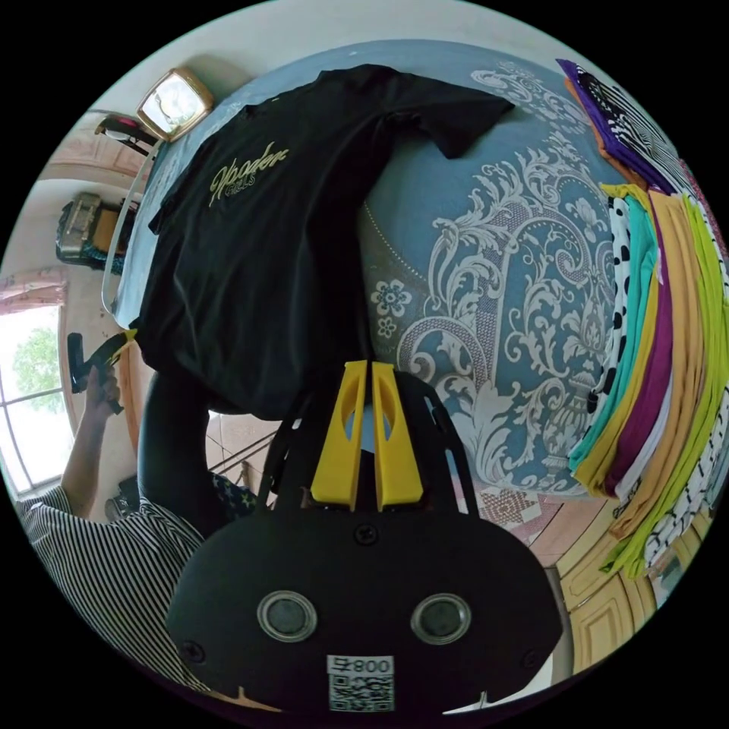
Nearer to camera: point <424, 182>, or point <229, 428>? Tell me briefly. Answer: Point <424, 182>, by the look of it.
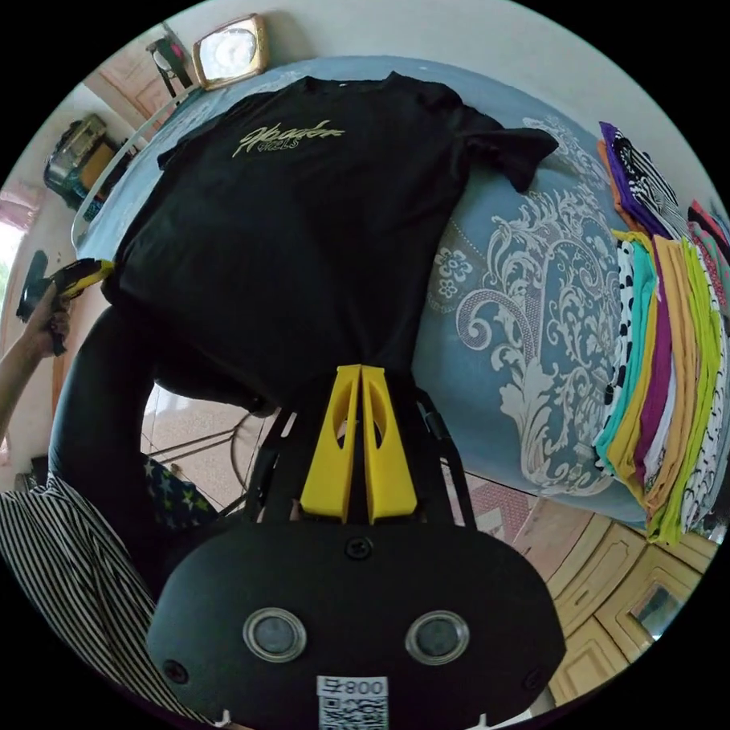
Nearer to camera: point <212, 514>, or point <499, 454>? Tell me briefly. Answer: Point <499, 454>, by the look of it.
